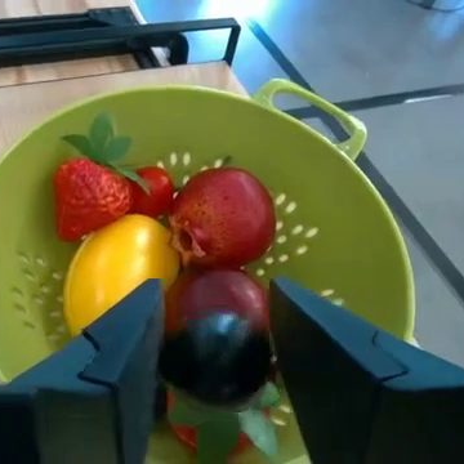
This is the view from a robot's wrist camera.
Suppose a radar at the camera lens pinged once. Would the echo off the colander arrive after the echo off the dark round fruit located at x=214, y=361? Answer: yes
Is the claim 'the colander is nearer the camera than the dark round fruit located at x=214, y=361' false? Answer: yes
